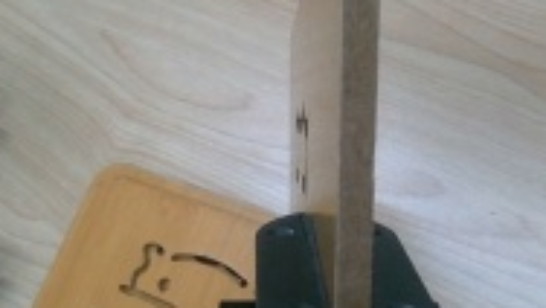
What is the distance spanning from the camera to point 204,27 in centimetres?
30.7

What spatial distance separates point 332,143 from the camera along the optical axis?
0.259 feet

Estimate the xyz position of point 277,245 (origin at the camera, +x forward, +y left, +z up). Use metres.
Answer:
(0.107, -0.001, -0.016)

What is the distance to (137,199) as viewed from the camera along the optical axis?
26.9cm

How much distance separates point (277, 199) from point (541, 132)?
102 millimetres

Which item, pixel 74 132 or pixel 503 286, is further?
pixel 74 132

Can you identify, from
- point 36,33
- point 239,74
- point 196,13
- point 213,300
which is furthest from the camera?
point 36,33

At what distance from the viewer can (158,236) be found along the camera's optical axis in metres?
0.257

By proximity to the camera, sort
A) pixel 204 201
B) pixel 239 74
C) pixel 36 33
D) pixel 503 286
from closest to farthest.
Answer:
pixel 503 286 < pixel 204 201 < pixel 239 74 < pixel 36 33

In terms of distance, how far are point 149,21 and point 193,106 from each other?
58 mm

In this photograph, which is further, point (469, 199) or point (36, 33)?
point (36, 33)

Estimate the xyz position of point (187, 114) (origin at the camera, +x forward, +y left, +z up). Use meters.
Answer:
(0.288, 0.039, 0.017)

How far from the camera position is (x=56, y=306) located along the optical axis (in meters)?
0.261

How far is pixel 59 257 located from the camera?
0.271 meters

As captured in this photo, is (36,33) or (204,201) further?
(36,33)

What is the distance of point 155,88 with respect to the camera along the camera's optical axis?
30.1 cm

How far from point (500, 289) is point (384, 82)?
3.73 inches

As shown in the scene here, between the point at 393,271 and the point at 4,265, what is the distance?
9.66 inches

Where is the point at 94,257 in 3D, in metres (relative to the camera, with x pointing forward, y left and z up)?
(0.264, 0.076, -0.044)

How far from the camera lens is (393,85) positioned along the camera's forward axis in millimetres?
259

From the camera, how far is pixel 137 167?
0.932ft

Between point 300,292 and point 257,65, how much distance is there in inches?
8.26

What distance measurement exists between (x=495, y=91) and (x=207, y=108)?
0.121 m
